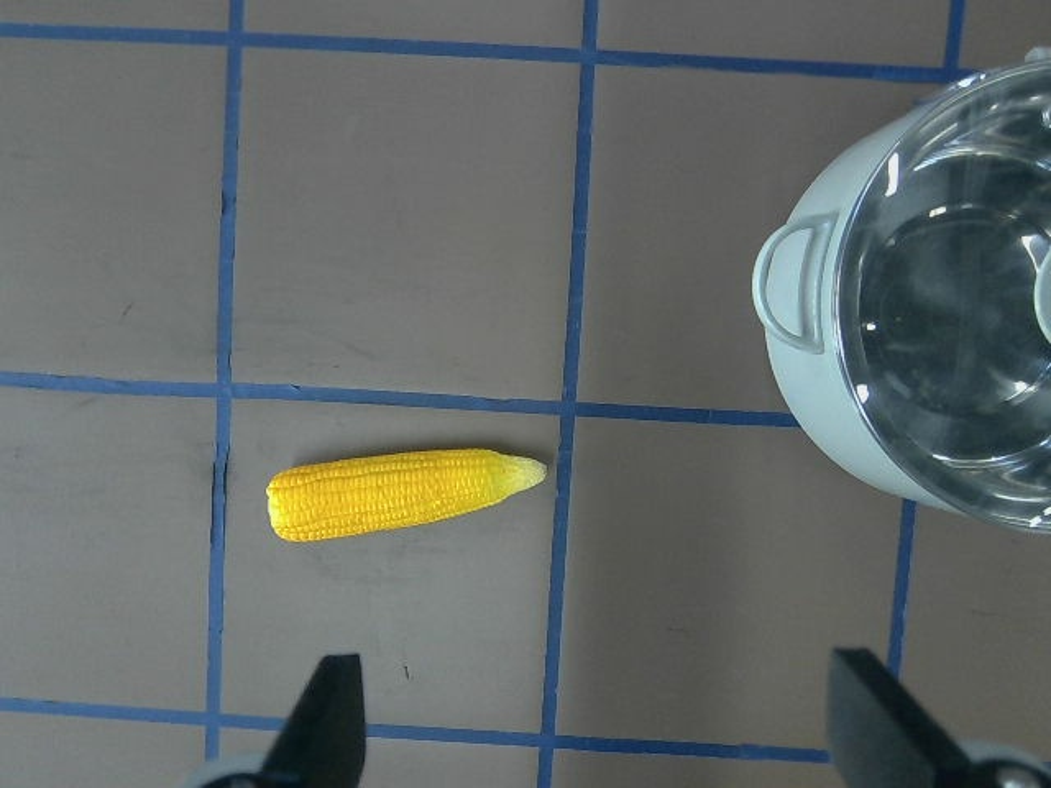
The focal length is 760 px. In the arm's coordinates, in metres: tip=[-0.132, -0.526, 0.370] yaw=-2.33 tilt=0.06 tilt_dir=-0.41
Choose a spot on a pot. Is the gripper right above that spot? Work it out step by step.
Pot: at (821, 419)
Where the gripper would land: (559, 454)
Error right in the image: about 0.146 m
Error up in the image: about 0.031 m
Image right, in the arm's axes = (cos(yaw), sin(yaw)) = (cos(-2.33), sin(-2.33)) = (-0.688, -0.725)
Image up, in the arm's axes = (-sin(yaw), cos(yaw)) = (0.725, -0.688)
Move = error right * image right + error up * image up = 0.146 * (-0.688, -0.725) + 0.031 * (0.725, -0.688) = (-0.078, -0.127) m
Target = tip + move = (-0.132, -0.526) + (-0.078, -0.127) = (-0.210, -0.653) m
Length of the move = sqrt((-0.078)^2 + (-0.127)^2) = 0.149 m
Lined up (within 0.02 m)? 0.149 >= 0.02, so no
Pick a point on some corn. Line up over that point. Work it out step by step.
Corn: at (403, 494)
Where the gripper would land: (559, 454)
Error right in the image: about -0.101 m
Error up in the image: about -0.020 m
Image right, in the arm's axes = (cos(yaw), sin(yaw)) = (cos(-2.33), sin(-2.33)) = (-0.688, -0.725)
Image up, in the arm's axes = (-sin(yaw), cos(yaw)) = (0.725, -0.688)
Move = error right * image right + error up * image up = -0.101 * (-0.688, -0.725) + (-0.020) * (0.725, -0.688) = (0.055, 0.087) m
Target = tip + move = (-0.132, -0.526) + (0.055, 0.087) = (-0.077, -0.439) m
Length of the move = sqrt(0.055^2 + 0.087^2) = 0.103 m
Lined up before the move (within 0.02 m)? 0.103 >= 0.02, so no
